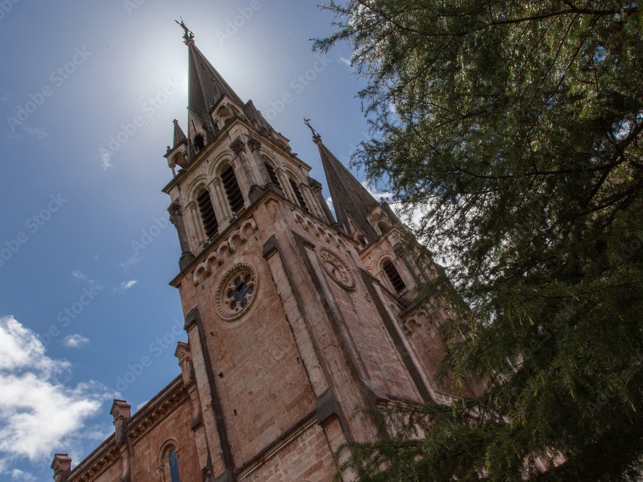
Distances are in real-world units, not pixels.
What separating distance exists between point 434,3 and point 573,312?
12.4ft

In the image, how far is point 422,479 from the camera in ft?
17.7

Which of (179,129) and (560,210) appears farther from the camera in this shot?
(179,129)

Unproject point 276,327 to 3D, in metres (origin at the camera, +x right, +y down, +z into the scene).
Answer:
(-1.17, 2.26, 13.22)

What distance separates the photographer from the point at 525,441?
457 cm

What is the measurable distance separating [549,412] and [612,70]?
344 centimetres

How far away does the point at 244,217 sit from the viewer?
630 inches

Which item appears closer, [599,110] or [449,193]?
[599,110]

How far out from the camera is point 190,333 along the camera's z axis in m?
15.3

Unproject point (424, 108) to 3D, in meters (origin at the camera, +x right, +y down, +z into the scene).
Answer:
(1.37, -1.76, 6.66)

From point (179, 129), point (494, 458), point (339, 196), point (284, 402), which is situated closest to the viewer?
point (494, 458)

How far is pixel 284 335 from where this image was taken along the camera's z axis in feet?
42.3

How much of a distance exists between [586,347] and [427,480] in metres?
2.41

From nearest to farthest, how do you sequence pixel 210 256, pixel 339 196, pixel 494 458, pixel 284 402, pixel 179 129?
pixel 494 458 < pixel 284 402 < pixel 210 256 < pixel 179 129 < pixel 339 196

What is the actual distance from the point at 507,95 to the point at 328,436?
759cm

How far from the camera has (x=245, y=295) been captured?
14.7 meters

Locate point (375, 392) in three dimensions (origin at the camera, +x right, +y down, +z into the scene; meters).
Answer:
(1.13, 3.20, 10.65)

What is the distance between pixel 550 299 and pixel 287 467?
8.54 metres

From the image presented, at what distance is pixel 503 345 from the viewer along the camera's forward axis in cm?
485

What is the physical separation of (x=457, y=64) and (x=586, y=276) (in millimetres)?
2860

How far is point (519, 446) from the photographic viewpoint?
14.7 feet

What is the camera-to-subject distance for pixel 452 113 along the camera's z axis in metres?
6.42
